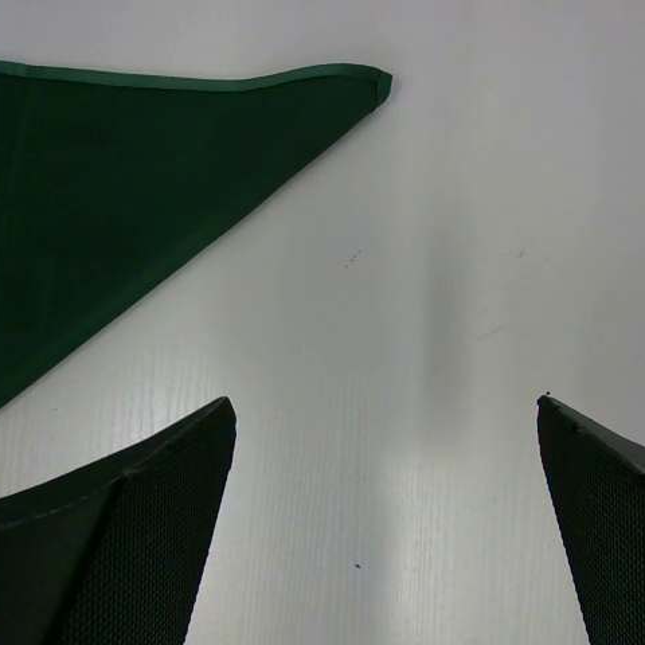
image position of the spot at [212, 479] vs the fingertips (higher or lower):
Lower
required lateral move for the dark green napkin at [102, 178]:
Left
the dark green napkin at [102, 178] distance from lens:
0.323 m
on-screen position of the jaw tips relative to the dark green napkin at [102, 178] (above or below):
Below
